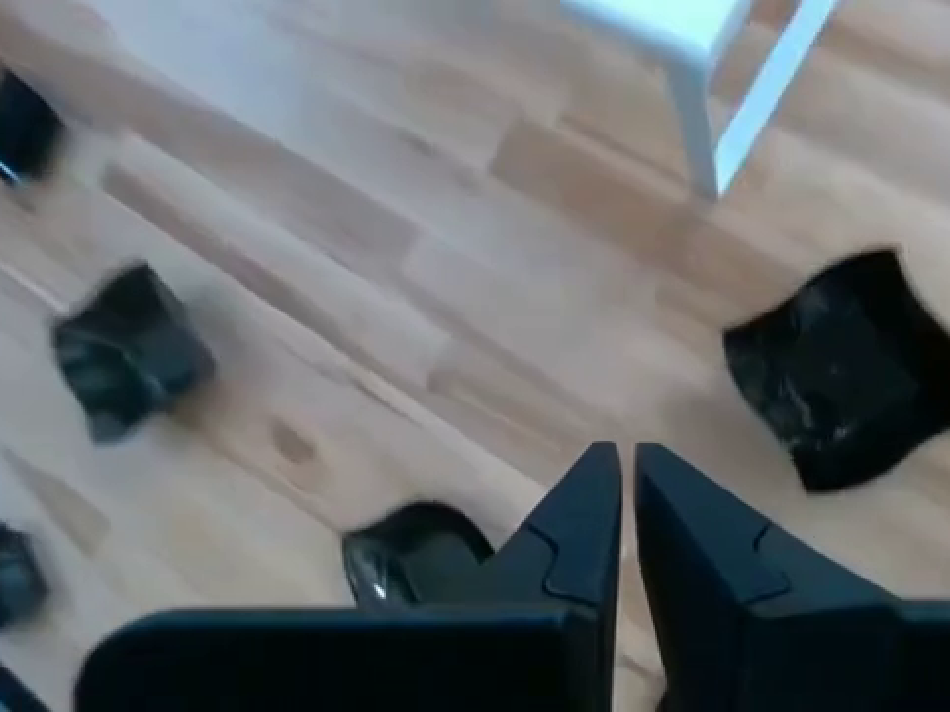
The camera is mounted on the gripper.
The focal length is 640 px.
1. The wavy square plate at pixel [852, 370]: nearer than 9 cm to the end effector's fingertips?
nope
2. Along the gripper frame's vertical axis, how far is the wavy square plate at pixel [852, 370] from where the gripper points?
down 4.9 cm
